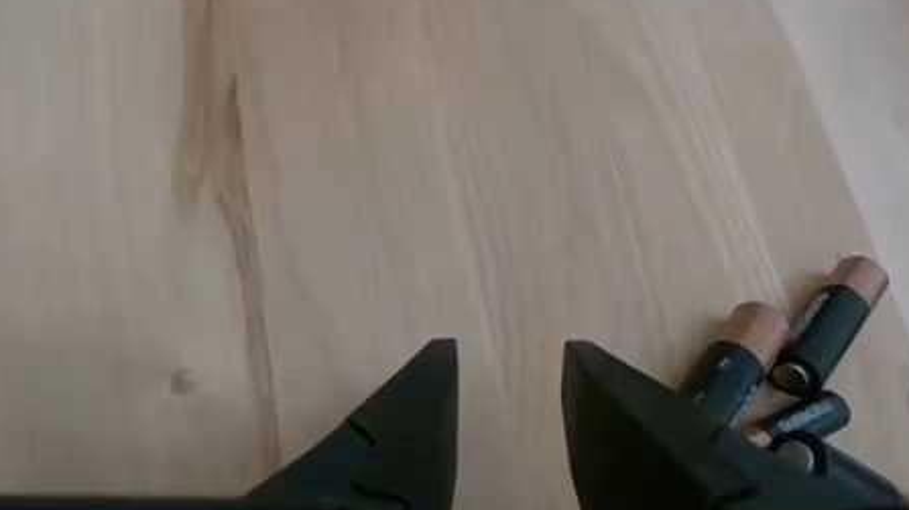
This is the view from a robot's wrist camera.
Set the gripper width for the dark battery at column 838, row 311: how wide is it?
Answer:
1.3 centimeters
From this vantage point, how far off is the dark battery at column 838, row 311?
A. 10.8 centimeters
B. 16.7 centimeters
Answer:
B
